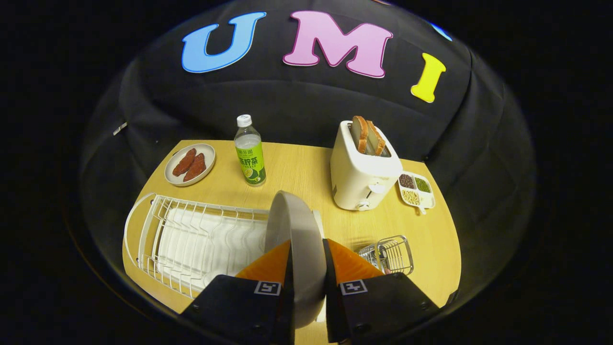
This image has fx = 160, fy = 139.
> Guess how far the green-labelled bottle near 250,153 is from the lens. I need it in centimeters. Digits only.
30.5
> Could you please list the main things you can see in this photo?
Toaster with bread, bottle, plate of food, dish rack, divided dish, wire basket, gripper, colourful letters, table
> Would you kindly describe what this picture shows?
A gripper holds a pale, rounded object above a light wooden table set with kitchen items, with colourful letters on a black cloth behind it.
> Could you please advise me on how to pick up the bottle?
Grip it gently around its sides and keep it upright as you lift it.
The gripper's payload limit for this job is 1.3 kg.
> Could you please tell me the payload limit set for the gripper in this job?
The gripper's payload limit is 1.3 kg.
